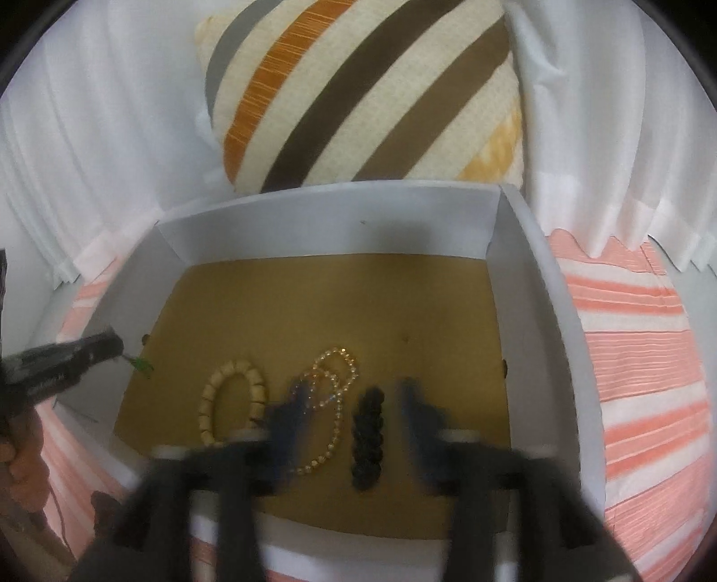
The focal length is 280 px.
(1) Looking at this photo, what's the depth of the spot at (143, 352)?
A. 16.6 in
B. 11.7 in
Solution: B
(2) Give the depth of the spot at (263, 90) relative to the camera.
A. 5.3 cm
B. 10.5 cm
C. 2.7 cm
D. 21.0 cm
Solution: D
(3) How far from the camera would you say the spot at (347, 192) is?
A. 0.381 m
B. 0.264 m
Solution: B
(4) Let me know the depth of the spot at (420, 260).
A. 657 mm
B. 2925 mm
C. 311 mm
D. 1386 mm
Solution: C
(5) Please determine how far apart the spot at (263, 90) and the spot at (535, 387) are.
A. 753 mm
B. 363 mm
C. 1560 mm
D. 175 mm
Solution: B
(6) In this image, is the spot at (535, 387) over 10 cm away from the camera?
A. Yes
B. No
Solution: A
